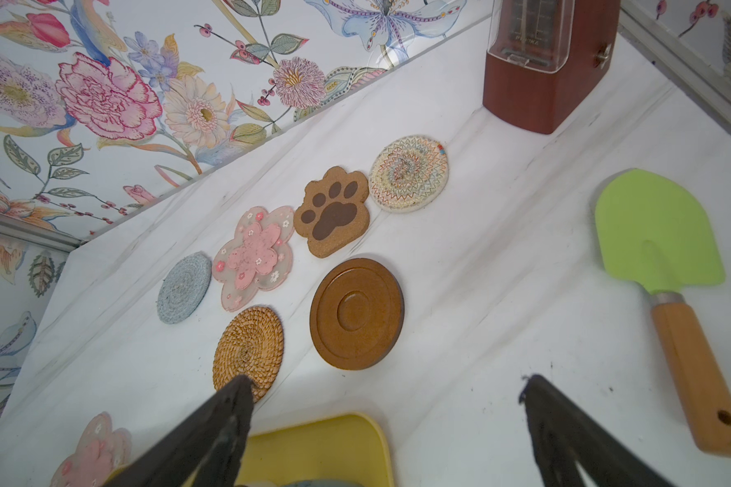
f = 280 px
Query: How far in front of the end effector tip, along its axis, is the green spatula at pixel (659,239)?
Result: Roughly 12.9 centimeters.
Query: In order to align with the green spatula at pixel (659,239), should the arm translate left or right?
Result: For the green spatula at pixel (659,239), it's right.
